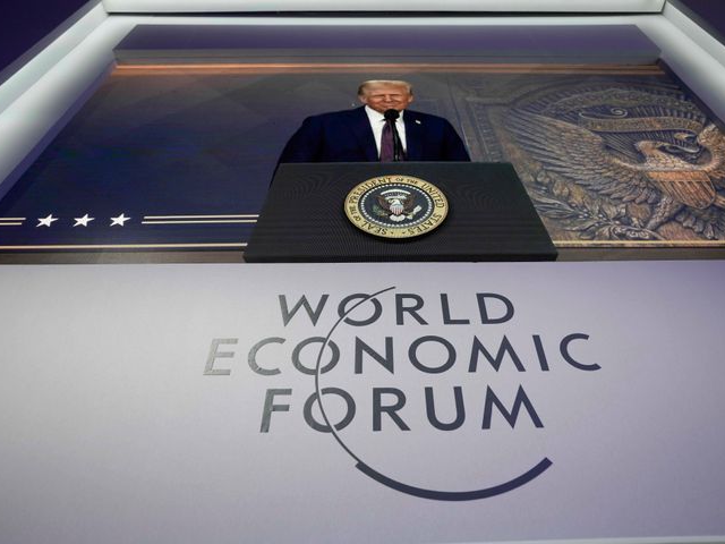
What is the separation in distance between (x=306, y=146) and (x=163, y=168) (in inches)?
33.6

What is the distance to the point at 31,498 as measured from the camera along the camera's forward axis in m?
1.69

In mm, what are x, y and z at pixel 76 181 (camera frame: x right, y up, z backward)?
(-1613, 508, -3074)

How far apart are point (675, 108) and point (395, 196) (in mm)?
2501

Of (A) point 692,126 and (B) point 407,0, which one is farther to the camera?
(B) point 407,0

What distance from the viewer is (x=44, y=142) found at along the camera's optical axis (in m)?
3.38

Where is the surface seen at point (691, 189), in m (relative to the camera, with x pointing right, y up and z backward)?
(1.83, 0.46, -2.94)

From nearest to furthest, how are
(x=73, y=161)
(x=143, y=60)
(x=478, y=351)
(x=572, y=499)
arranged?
1. (x=572, y=499)
2. (x=478, y=351)
3. (x=73, y=161)
4. (x=143, y=60)

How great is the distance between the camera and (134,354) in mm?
2080

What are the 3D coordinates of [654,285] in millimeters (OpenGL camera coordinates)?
(1281, -57, -2332)

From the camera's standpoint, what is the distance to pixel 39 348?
212 centimetres

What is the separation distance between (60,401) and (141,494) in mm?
514

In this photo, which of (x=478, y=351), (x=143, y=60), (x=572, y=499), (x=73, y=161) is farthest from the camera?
(x=143, y=60)

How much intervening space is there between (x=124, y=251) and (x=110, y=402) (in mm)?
902

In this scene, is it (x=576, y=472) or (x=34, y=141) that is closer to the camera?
(x=576, y=472)

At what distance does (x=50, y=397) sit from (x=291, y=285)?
0.98 m

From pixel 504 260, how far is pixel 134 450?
1585mm

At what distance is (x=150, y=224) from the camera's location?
108 inches

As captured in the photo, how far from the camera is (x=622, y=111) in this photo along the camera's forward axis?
363 centimetres

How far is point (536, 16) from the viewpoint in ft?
16.3

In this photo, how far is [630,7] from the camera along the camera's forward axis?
4951 millimetres

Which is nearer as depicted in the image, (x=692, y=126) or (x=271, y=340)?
(x=271, y=340)

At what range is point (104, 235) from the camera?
2689 mm
